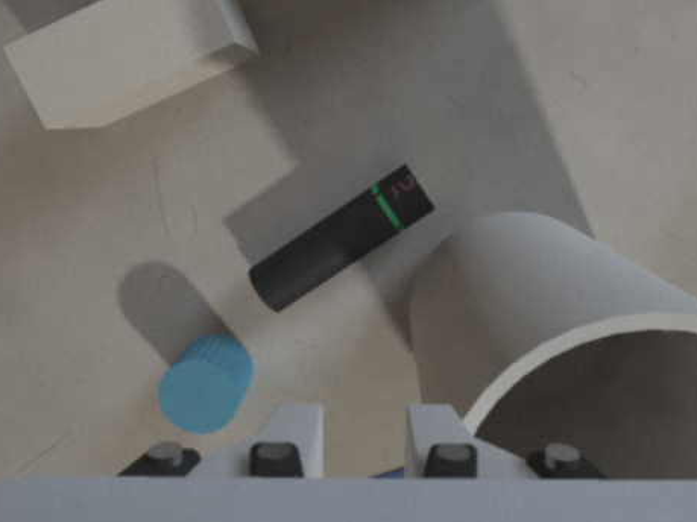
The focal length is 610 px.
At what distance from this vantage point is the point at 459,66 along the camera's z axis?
0.658 ft

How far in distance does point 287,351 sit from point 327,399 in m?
0.02

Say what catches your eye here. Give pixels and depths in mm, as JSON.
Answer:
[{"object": "mug", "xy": [620, 383], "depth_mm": 196}, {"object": "battery", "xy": [340, 238], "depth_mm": 198}, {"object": "cap", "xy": [205, 384], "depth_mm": 205}, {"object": "block", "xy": [134, 47], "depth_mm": 169}]

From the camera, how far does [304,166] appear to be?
0.21 meters

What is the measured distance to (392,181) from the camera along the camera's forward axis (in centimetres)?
19.6

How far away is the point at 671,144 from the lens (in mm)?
203

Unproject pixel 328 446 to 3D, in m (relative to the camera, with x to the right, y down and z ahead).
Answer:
(-0.008, 0.072, 0.236)

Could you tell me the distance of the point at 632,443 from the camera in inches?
6.86

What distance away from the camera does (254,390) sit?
0.23 m

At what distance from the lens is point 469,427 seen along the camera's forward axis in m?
0.11

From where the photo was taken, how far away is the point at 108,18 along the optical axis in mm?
168

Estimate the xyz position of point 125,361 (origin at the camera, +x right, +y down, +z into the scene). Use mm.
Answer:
(-84, 38, 232)

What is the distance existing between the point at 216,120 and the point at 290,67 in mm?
31
